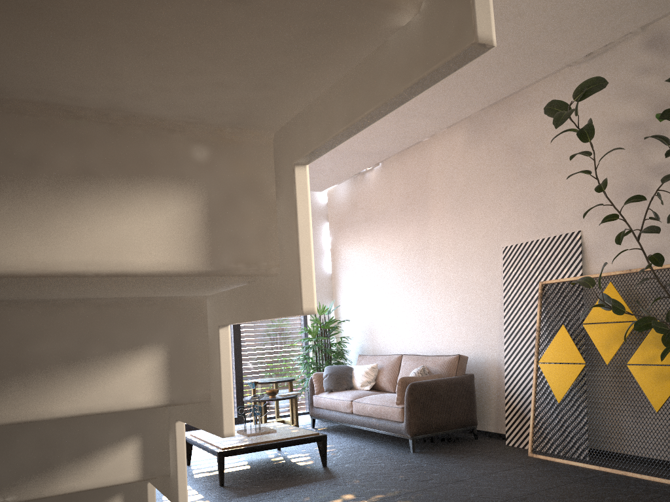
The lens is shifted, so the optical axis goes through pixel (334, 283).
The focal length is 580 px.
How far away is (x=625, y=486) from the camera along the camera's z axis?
416 centimetres

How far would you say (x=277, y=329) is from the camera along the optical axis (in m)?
8.96

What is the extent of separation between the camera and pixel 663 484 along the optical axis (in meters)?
4.15

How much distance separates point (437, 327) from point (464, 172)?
1870 millimetres

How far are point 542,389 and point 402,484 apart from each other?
1775mm

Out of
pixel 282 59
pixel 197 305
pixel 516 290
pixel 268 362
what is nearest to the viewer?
pixel 282 59

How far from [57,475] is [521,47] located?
184 inches

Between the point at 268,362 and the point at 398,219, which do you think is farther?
the point at 268,362

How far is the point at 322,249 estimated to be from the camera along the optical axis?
30.5 ft

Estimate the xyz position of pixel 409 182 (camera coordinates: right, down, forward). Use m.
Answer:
(0.96, -1.31, 7.51)

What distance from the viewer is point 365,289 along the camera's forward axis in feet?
27.8

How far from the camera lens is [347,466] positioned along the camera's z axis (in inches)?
210

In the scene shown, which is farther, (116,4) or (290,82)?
(290,82)

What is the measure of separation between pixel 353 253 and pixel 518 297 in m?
3.34

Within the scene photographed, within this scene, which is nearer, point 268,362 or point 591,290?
point 591,290

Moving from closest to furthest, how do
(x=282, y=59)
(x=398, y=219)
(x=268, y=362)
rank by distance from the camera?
(x=282, y=59)
(x=398, y=219)
(x=268, y=362)

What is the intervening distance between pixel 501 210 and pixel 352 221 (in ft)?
9.93

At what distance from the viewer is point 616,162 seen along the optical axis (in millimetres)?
4952

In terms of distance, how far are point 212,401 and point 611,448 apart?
4542 millimetres

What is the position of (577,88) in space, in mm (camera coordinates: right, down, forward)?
(1699, -1363, 4062)

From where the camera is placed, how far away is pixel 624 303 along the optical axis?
15.6 ft

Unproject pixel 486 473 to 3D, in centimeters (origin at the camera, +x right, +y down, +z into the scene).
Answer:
(125, 157, 477)

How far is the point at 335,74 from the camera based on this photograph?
546mm
